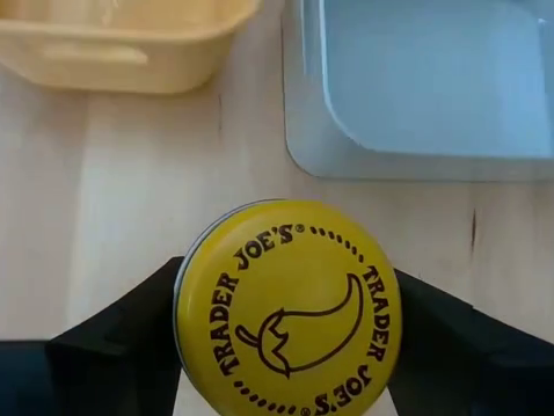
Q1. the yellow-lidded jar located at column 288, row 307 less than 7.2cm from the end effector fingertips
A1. Yep

